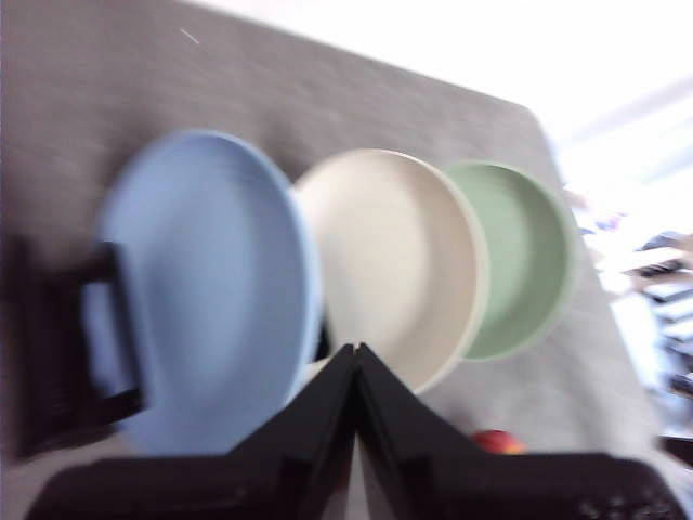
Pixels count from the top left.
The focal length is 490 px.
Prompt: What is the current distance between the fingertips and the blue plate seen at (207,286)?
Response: About 21.5 centimetres.

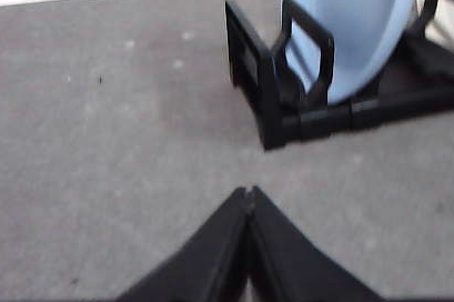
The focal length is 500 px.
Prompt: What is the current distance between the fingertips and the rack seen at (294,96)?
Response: About 28.1 centimetres.

